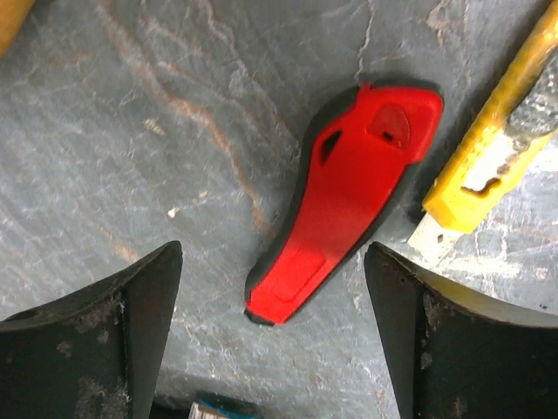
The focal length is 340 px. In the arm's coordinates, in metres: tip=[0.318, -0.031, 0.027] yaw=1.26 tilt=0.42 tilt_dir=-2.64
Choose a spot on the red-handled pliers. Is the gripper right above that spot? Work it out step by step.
Red-handled pliers: at (349, 192)
Going straight down, the gripper lands at: (273, 248)
Offset right in the image ≈ 0.028 m
Offset up in the image ≈ 0.036 m
Image right, in the arm's axes = (cos(yaw), sin(yaw)) = (cos(1.26), sin(1.26)) = (0.306, 0.952)
Image up, in the arm's axes = (-sin(yaw), cos(yaw)) = (-0.952, 0.306)
Move = offset right · image right + offset up · image up = 0.028 · (0.306, 0.952) + 0.036 · (-0.952, 0.306) = (-0.026, 0.038) m
Target = tip + move = (0.318, -0.031) + (-0.026, 0.038) = (0.292, 0.007) m
Distance to move = √((-0.026)² + 0.038²) = 0.046 m
Lined up (within 0.02 m)? 0.046 ≥ 0.02, so no
